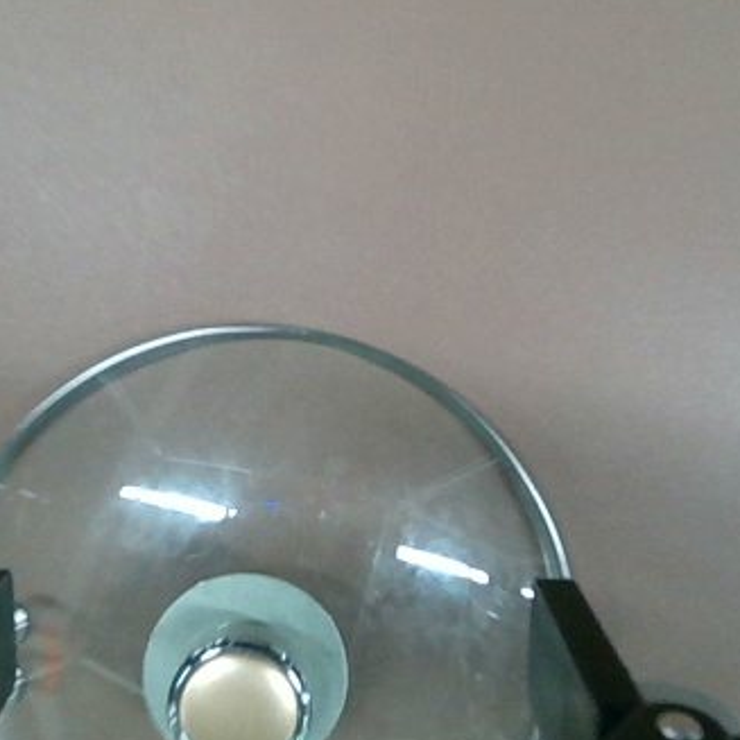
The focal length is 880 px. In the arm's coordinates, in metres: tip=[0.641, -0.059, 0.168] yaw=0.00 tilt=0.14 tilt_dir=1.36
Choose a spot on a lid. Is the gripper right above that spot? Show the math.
Lid: at (277, 467)
Where the gripper would land: (289, 479)
Error right in the image ≈ -0.005 m
Error up in the image ≈ 0.005 m
Image right, in the arm's axes = (cos(yaw), sin(yaw)) = (cos(0.00), sin(0.00)) = (1.000, 0.000)
Image up, in the arm's axes = (-sin(yaw), cos(yaw)) = (0.000, 1.000)
Move = error right × image right + error up × image up = -0.005 × (1.000, 0.000) + 0.005 × (0.000, 1.000) = (-0.005, 0.005) m
Target = tip + move = (0.641, -0.059) + (-0.005, 0.005) = (0.636, -0.054) m
Length of the move = √((-0.005)² + 0.005²) = 0.007 m
Lined up (within 0.02 m)? 0.007 < 0.02, so yes
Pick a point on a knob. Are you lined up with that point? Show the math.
Knob: at (238, 700)
Where the gripper would land: (289, 479)
Error right in the image ≈ -0.016 m
Error up in the image ≈ -0.060 m
Image right, in the arm's axes = (cos(yaw), sin(yaw)) = (cos(0.00), sin(0.00)) = (1.000, 0.000)
Image up, in the arm's axes = (-sin(yaw), cos(yaw)) = (0.000, 1.000)
Move = error right × image right + error up × image up = -0.016 × (1.000, 0.000) + (-0.060) × (0.000, 1.000) = (-0.016, -0.060) m
Target = tip + move = (0.641, -0.059) + (-0.016, -0.060) = (0.625, -0.119) m
Length of the move = √((-0.016)² + (-0.060)²) = 0.062 m
Lined up (within 0.02 m)? 0.062 ≥ 0.02, so no
